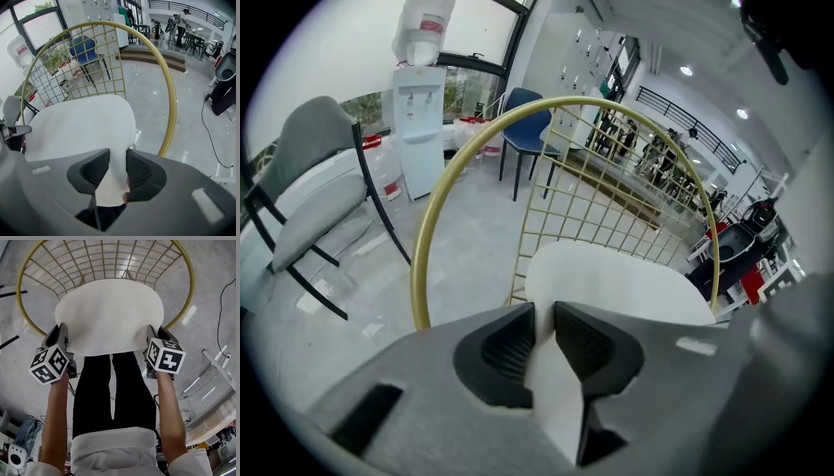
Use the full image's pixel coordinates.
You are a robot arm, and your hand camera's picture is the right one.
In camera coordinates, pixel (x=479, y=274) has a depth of 63.4 centimeters.
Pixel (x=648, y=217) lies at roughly 159.1 centimeters from the camera.
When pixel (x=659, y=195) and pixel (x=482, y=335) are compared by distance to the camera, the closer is pixel (x=482, y=335).
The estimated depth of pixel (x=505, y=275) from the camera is 67.6 centimeters.
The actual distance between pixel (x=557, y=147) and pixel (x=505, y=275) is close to 180.1 centimeters.
